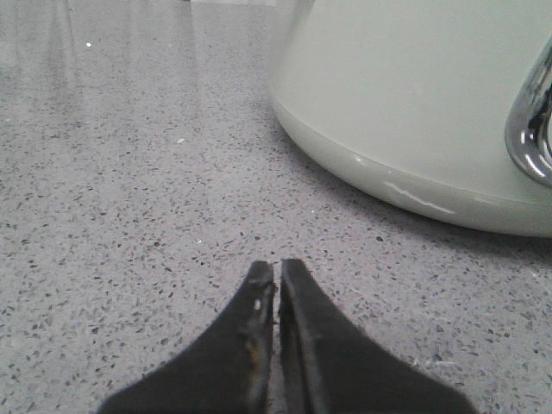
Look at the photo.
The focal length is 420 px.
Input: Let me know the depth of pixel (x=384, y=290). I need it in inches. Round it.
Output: 7 inches
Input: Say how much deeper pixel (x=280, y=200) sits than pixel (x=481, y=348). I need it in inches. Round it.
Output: 3 inches
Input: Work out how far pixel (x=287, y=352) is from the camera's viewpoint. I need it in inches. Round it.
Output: 4 inches
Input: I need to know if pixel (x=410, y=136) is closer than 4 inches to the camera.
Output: No
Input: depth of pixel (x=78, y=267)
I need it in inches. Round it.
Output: 7 inches
